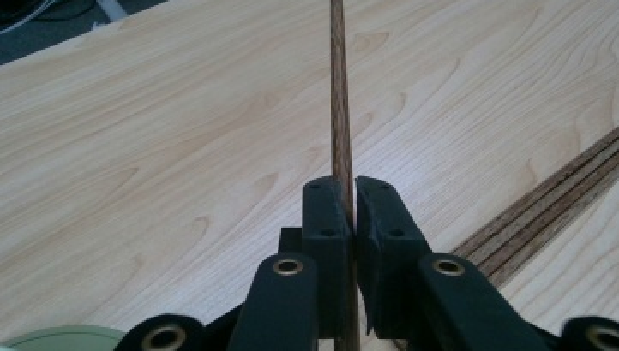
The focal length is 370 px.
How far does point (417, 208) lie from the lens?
221 mm

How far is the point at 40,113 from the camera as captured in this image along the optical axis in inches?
10.85

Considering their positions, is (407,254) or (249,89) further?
(249,89)

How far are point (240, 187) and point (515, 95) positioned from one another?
21.0 cm

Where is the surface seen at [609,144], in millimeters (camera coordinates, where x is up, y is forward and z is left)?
(20, 240, -195)

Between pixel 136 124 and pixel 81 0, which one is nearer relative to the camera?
pixel 136 124

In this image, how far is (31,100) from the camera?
0.934ft

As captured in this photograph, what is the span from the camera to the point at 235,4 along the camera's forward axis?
0.355 m

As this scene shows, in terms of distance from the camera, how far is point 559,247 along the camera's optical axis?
0.669 ft

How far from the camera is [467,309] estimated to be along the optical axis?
59mm

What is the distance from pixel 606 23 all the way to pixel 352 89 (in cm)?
23.7

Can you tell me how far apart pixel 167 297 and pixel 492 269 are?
0.563ft

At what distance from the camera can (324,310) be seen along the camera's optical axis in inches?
3.06

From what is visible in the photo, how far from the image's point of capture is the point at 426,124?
0.855 ft

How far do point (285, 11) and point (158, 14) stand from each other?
11.8 cm

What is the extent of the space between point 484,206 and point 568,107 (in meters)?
0.115

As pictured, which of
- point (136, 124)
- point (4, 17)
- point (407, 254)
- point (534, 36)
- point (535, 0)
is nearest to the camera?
point (407, 254)

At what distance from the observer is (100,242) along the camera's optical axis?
213 mm

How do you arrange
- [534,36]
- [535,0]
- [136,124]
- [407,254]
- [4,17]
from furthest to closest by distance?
1. [4,17]
2. [535,0]
3. [534,36]
4. [136,124]
5. [407,254]

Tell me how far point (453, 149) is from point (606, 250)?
0.328 feet

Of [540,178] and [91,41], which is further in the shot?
[91,41]

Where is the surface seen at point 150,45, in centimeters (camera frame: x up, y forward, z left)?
(11.2, 32.1, 13.7)

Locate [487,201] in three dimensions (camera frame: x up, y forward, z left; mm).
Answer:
(-16, 223, -107)
